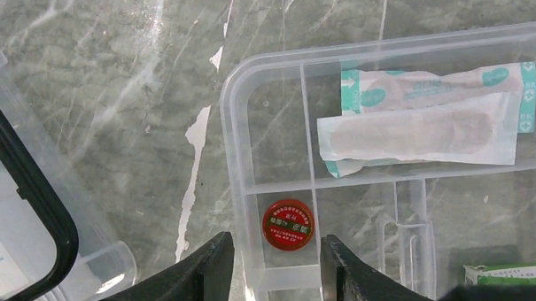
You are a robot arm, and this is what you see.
### How far the fingers are from the green packet at (534, 273)?
(1) 46 millimetres
(2) 118 millimetres
(3) 74 millimetres
(2)

